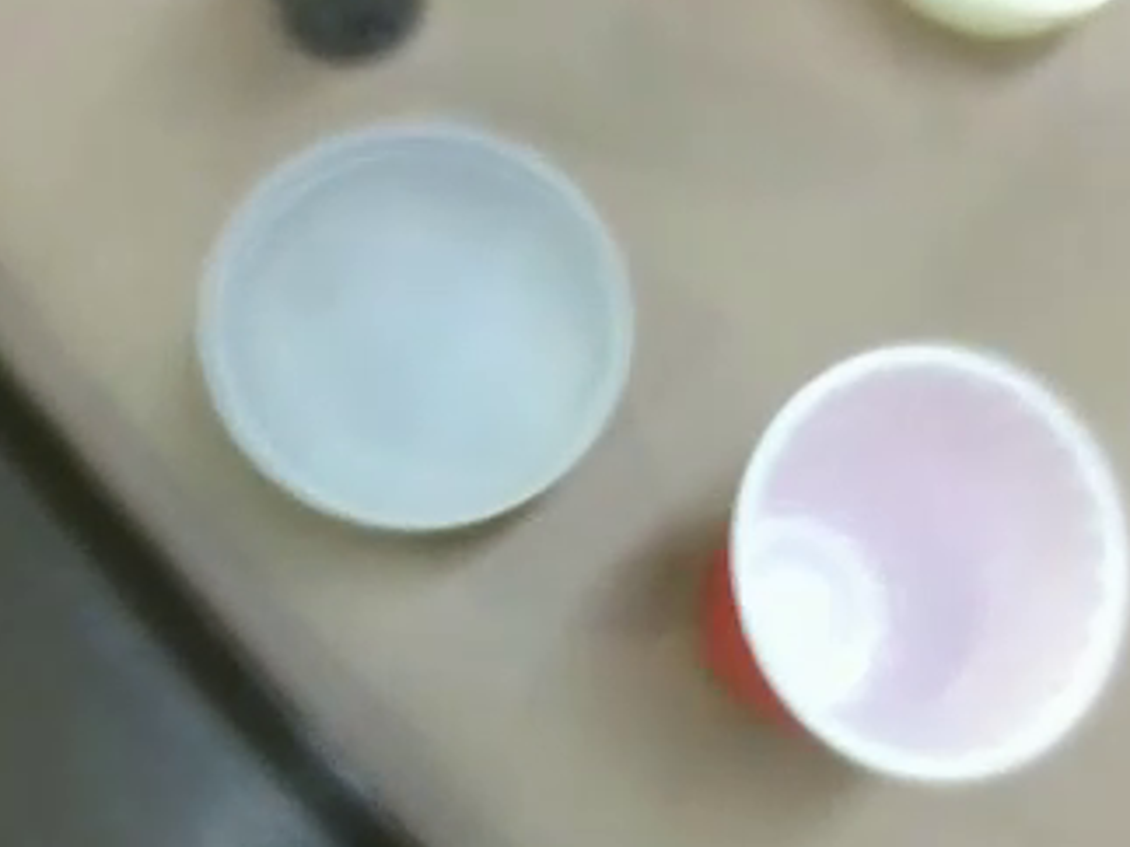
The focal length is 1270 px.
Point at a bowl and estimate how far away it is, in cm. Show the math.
Location: (414, 320)
Opposite edges: (226, 232), (608, 423)
Span in the image = √((608 − 226)² + (423 − 232)²) = 427 px
Real span ≈ 11.6 cm
Distance from the camera = focal length × real span ÷ span in the image = 1270 × 11.6 ÷ 427 = 34.5 cm
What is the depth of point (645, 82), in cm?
37.8
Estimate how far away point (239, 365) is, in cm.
33.3
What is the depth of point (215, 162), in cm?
36.3
